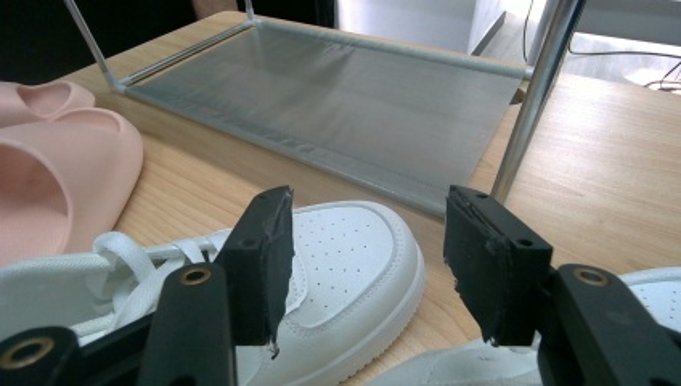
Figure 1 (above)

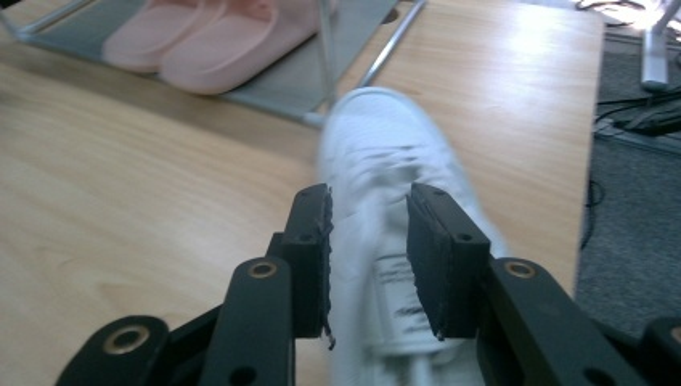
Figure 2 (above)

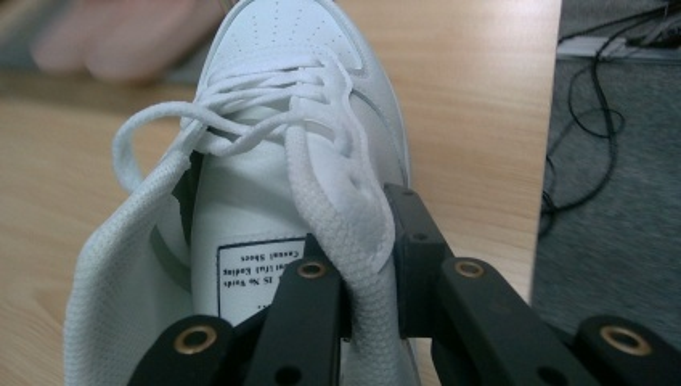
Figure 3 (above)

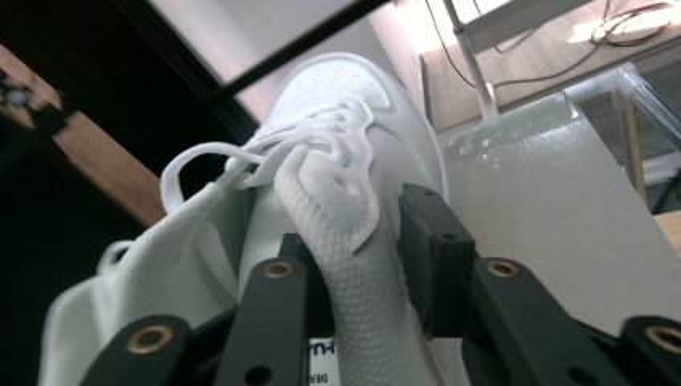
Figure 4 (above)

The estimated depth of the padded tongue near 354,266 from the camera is 3 inches.
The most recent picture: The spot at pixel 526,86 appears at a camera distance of 61 inches.
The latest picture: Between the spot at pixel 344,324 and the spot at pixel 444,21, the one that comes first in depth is the spot at pixel 344,324.
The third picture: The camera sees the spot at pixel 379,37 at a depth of 12 inches.
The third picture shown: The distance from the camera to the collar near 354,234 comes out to 3 inches.
